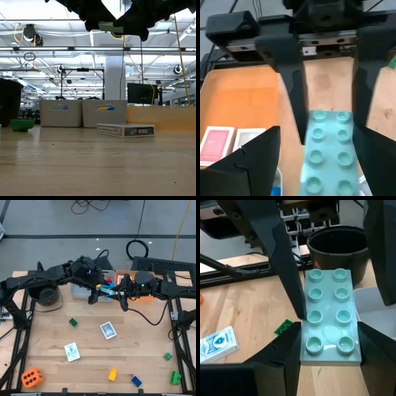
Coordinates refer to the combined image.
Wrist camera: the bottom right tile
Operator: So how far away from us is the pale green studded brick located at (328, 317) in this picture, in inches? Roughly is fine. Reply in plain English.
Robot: The pale green studded brick located at (328, 317) sits 4 in from the camera.
